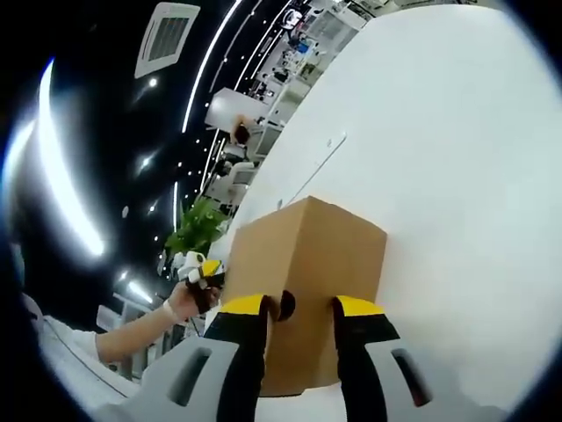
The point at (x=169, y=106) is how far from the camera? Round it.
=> Depth: 9 feet.
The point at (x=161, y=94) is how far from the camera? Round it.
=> Depth: 8 feet.
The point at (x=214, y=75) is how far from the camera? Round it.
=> Depth: 12 feet.
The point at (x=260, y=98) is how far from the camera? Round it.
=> Depth: 15 feet.
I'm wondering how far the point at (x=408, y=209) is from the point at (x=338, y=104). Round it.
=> ~1 foot
